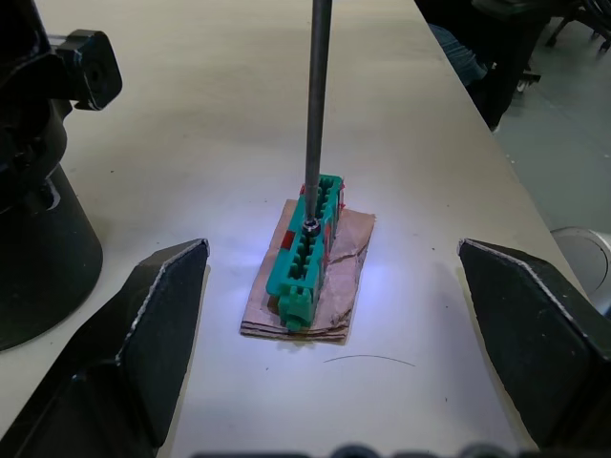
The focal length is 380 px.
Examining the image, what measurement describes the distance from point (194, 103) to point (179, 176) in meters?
0.056

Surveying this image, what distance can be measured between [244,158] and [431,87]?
10.9 cm

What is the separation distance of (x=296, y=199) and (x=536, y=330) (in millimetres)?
81

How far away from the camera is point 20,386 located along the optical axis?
8.4 centimetres

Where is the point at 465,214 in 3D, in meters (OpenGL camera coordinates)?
(0.054, 0.005, -0.126)

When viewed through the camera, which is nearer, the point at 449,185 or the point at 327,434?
the point at 327,434

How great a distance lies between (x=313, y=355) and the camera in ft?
0.299

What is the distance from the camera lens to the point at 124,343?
59 millimetres

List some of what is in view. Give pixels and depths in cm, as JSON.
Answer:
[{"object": "green-topped tan block", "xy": [307, 252], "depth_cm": 9.7}]

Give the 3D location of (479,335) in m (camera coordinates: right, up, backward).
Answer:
(0.045, -0.027, -0.095)

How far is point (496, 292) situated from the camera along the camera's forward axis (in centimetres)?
8.2

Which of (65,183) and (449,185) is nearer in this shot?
(65,183)

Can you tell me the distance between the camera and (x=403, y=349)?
0.092 m

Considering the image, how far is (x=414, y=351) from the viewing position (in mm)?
91

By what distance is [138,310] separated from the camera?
0.065 meters

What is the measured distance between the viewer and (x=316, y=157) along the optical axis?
88mm

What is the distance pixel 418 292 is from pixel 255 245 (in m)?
0.049

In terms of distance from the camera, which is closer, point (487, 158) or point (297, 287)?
point (297, 287)
